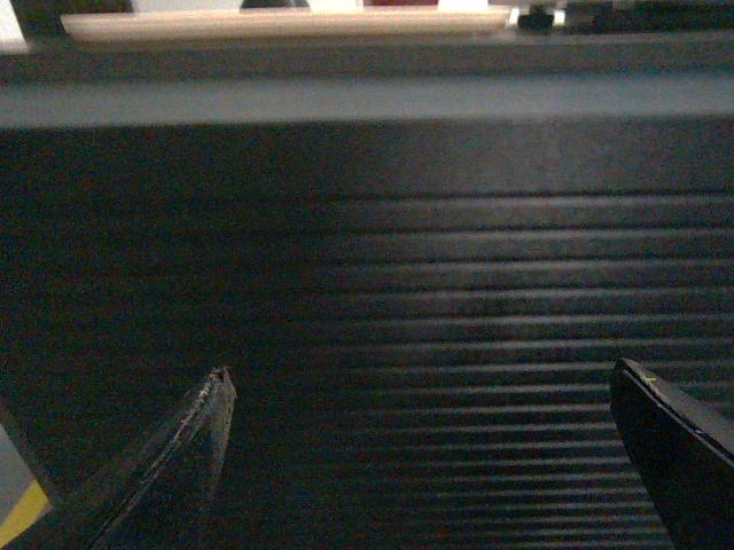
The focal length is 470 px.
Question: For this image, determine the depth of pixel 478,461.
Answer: About 39.3 cm from the camera.

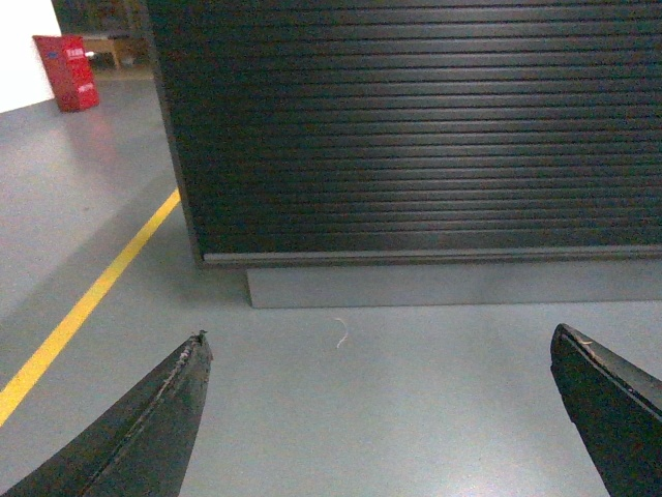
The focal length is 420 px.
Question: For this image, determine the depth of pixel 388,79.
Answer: About 74.3 cm from the camera.

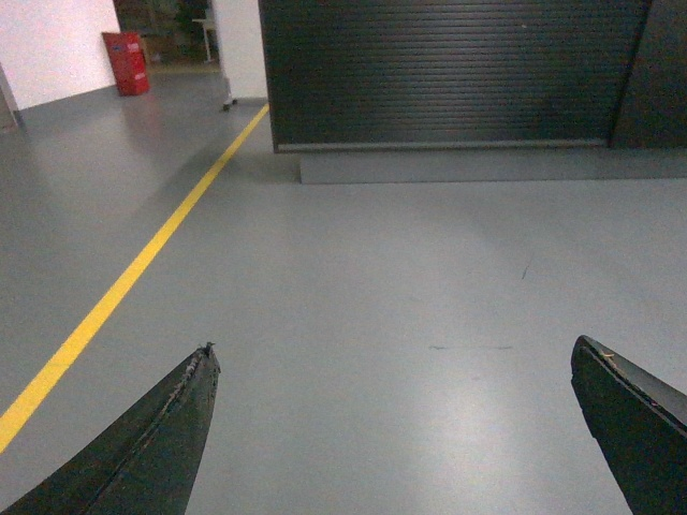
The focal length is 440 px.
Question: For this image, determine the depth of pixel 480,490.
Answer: About 68.5 cm from the camera.

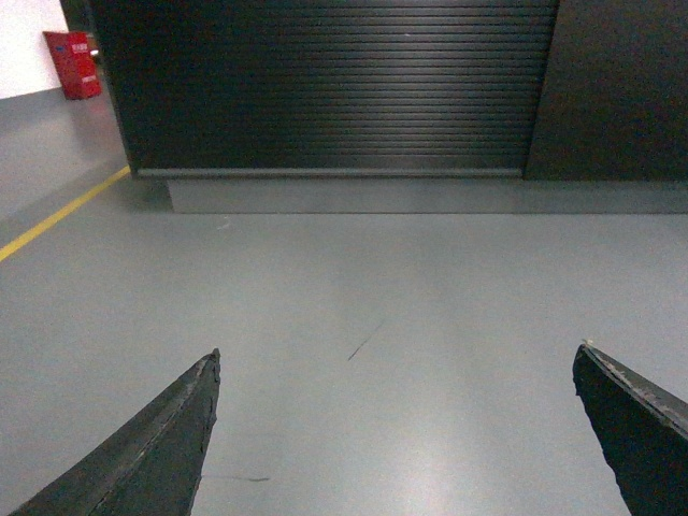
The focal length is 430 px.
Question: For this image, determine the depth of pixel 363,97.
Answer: About 137.0 cm from the camera.

